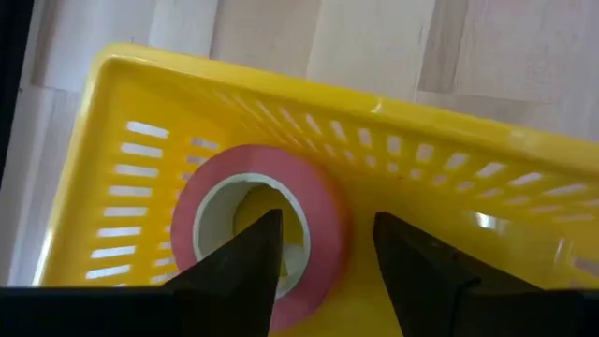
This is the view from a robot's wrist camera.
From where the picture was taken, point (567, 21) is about 89 mm away.
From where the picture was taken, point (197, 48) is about 138 mm away.
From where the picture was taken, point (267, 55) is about 125 mm away.
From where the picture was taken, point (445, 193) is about 99 mm away.
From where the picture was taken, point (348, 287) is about 110 mm away.
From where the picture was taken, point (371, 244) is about 108 mm away.
